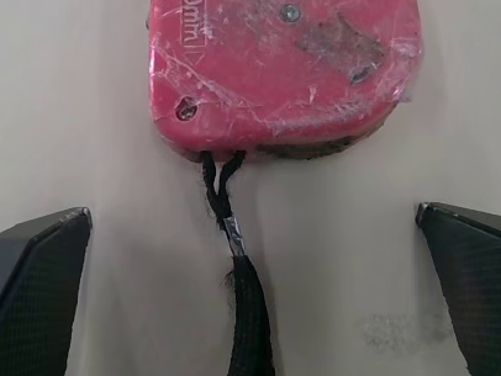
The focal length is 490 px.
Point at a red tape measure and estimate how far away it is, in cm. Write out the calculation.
Position in the image: (280, 27)
Edges: (149, 33), (421, 33)
Apparent size = 421 − 149 = 272 px
Physical size ≈ 5.8 cm
Distance = focal length × physical size / apparent size = 490 × 5.8 / 272 = 10.4 cm
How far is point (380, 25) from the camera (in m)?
0.104
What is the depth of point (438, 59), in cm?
11.7
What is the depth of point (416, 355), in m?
0.095
